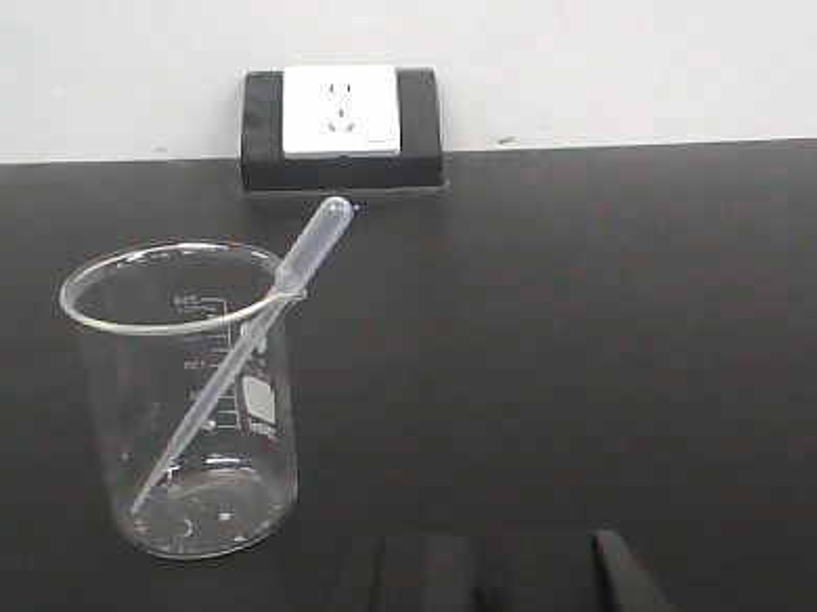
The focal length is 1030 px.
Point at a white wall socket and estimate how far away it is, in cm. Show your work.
Location: (340, 107)
Opposite edges: (283, 112), (399, 112)
Size in the image = 399 − 283 = 116 px
Real size ≈ 8.6 cm
Distance = focal length × real size / size in the image = 1030 × 8.6 / 116 = 76.4 cm
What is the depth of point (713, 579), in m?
0.362
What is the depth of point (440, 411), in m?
0.470
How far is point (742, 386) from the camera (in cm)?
48.8
